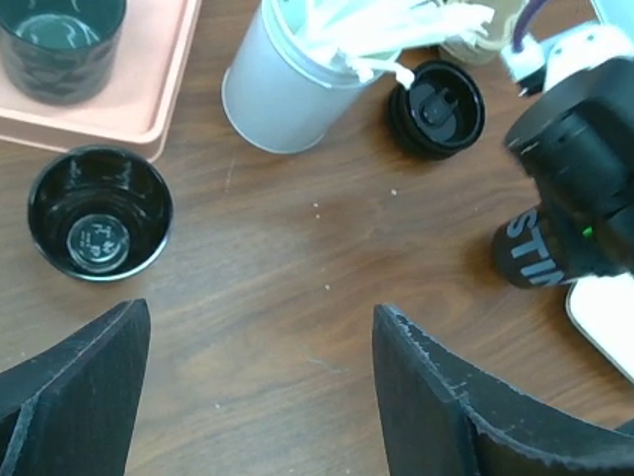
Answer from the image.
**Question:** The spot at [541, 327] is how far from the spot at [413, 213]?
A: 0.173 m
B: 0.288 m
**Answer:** A: 0.173 m

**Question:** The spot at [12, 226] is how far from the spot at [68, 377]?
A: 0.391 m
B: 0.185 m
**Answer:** A: 0.391 m

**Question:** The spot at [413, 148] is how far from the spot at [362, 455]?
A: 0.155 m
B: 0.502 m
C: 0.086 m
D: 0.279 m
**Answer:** D: 0.279 m

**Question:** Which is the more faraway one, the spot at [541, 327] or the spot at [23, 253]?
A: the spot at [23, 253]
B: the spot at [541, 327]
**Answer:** B: the spot at [541, 327]

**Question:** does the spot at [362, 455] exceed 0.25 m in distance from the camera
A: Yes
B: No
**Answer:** A: Yes

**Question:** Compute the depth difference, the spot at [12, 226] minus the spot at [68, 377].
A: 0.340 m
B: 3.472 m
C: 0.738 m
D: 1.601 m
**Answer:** A: 0.340 m

